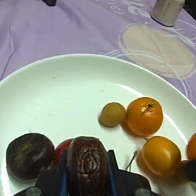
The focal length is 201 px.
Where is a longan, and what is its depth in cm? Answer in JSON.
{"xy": [112, 115], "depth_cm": 19.8}
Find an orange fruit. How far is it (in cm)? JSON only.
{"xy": [161, 156], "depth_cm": 16.7}
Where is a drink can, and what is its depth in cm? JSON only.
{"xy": [167, 6], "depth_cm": 39.5}
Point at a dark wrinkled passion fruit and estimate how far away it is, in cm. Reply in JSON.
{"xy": [87, 171], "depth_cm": 10.1}
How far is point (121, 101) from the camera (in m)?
0.232
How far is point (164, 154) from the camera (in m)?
0.167
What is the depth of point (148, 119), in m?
0.189
